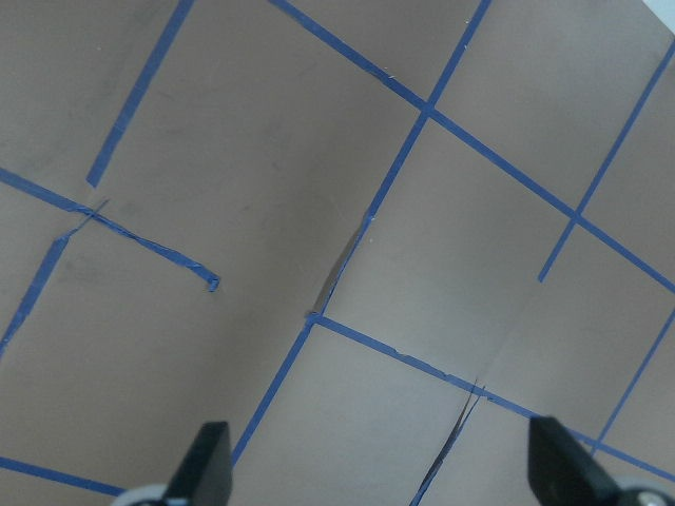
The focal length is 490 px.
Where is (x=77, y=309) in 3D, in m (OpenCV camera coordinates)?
(-0.228, 0.048, 0.427)

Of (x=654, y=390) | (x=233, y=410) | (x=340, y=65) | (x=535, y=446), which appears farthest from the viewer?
(x=654, y=390)

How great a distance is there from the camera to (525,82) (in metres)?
0.512

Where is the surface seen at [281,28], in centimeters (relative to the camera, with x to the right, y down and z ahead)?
(-5.0, -19.6, 42.5)

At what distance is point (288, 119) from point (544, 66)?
0.924 feet

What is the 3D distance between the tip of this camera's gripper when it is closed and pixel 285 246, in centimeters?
32.5

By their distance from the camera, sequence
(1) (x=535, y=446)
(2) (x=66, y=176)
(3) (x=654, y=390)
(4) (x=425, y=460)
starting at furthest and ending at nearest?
(3) (x=654, y=390)
(4) (x=425, y=460)
(2) (x=66, y=176)
(1) (x=535, y=446)

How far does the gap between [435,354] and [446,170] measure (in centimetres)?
20.7

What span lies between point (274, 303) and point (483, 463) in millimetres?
355

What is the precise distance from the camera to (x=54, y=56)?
0.379 meters

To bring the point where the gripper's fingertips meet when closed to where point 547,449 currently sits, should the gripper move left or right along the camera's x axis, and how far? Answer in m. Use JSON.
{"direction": "right", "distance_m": 0.044}

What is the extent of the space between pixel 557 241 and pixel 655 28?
0.855 feet

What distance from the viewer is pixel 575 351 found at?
62.3 cm

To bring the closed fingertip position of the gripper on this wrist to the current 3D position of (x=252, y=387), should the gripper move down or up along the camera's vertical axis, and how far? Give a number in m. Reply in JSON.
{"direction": "down", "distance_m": 0.077}

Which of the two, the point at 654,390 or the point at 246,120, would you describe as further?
the point at 654,390

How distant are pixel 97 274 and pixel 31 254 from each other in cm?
5.3

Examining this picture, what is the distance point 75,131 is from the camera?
395 mm

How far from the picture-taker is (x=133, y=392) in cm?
45.9

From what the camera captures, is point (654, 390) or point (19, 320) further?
point (654, 390)

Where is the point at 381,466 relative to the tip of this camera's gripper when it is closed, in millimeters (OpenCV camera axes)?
(37, 189, 409)

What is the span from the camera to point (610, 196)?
582 millimetres

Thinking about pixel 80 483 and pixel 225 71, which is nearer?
pixel 225 71

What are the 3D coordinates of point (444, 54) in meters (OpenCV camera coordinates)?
(0.103, -0.195, 0.477)

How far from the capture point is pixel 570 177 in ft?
1.829

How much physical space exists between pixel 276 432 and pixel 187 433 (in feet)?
0.299

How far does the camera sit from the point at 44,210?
15.81 inches

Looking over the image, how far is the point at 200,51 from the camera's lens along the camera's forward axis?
1.345 ft
